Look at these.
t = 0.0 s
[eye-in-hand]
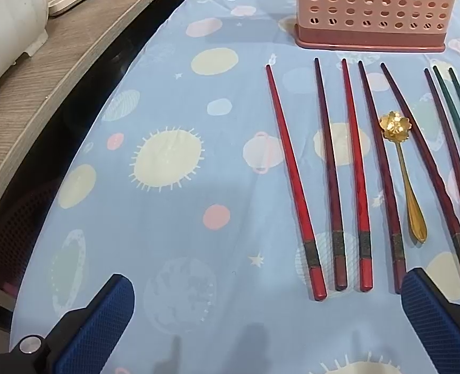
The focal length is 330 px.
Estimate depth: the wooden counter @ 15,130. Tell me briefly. Around 0.282 metres.
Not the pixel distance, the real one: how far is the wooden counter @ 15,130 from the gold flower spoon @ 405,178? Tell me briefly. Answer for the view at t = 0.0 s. Approximately 0.366 metres.
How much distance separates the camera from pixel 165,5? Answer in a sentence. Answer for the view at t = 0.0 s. I'd estimate 0.533 metres.
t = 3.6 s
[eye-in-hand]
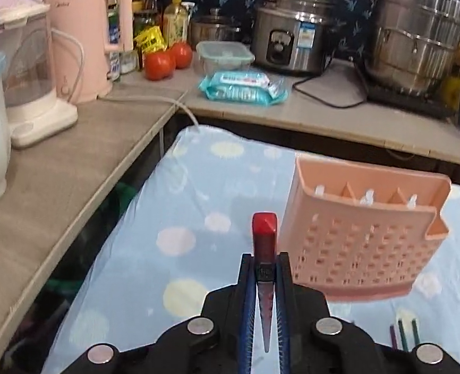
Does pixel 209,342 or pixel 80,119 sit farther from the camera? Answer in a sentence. Pixel 80,119 is farther.
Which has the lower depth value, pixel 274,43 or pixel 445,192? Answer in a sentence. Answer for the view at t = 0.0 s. Pixel 445,192 is nearer the lens.
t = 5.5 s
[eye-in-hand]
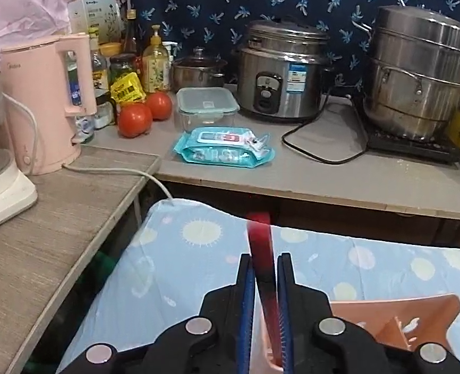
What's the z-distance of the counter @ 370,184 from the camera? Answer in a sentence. It's 0.633 metres away.
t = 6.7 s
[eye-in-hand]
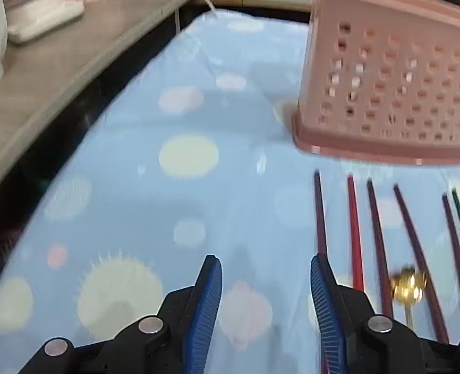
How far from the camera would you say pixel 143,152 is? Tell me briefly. Close to 0.293 metres.
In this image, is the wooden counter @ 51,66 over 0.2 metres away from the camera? Yes
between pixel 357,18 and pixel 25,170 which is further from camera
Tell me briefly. Pixel 25,170, by depth.
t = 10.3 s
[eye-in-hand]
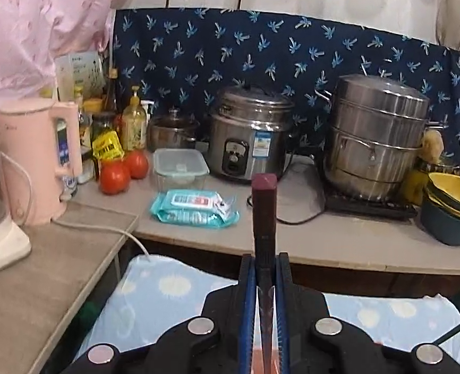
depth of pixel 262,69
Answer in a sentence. I'd estimate 1.096 metres.
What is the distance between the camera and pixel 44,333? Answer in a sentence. It's about 0.380 metres away.
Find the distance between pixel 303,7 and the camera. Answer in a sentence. The depth is 1.082 metres.
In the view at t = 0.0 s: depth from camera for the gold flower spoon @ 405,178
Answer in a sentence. That's 0.223 metres.
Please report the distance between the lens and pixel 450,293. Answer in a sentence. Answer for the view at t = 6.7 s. It's about 0.190 metres away.
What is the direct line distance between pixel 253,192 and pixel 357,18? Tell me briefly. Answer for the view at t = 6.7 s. About 0.154 metres.
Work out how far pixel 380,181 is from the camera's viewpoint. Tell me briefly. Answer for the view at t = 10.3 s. Depth: 0.817 metres.
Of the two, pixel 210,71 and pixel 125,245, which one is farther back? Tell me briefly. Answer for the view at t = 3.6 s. Looks like pixel 210,71.
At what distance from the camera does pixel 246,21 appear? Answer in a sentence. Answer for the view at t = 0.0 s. It's about 0.388 metres away.
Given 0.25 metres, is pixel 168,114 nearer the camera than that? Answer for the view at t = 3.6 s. No
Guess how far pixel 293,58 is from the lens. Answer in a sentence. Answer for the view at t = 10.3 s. Its depth is about 1.061 metres.
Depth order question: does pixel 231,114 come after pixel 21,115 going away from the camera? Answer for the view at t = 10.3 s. Yes
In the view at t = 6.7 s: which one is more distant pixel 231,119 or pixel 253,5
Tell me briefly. Pixel 253,5.
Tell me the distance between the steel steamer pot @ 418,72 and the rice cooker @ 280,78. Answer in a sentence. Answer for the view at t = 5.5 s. I get 0.343 metres.
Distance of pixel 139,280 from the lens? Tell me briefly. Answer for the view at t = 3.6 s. Looks like 0.355 metres.
